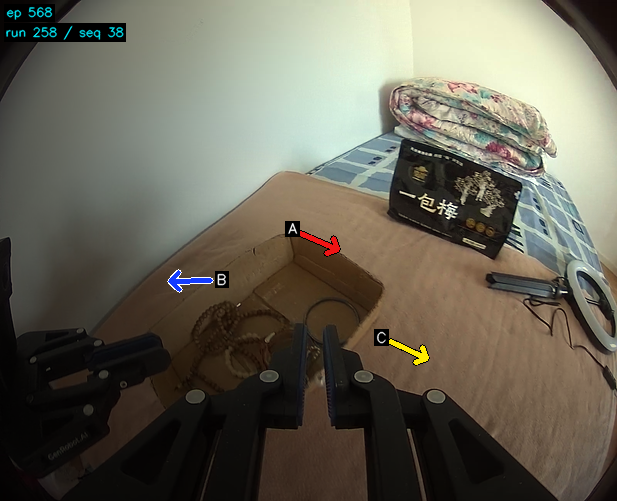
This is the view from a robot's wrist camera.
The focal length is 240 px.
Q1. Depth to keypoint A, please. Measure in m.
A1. 0.386

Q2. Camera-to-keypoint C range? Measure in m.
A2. 0.247

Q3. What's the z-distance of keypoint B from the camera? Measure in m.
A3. 0.365

